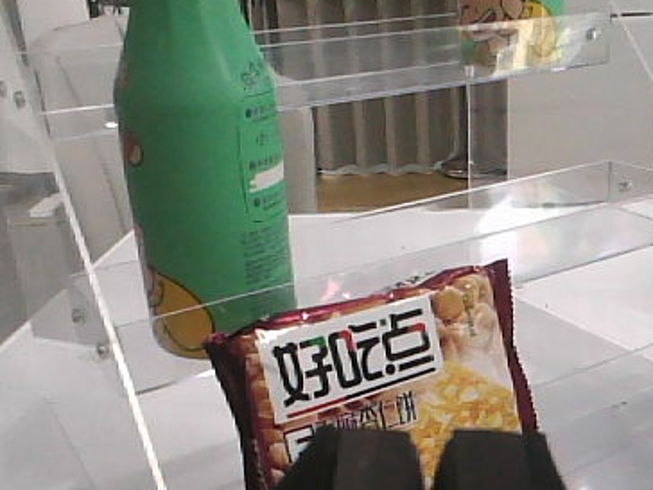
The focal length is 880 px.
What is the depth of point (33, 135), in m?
0.388
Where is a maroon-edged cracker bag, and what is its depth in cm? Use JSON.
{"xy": [379, 377], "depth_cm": 36.6}
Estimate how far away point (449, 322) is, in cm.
38.5
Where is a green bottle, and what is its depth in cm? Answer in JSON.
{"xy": [196, 151], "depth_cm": 35.0}
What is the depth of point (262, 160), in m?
0.365
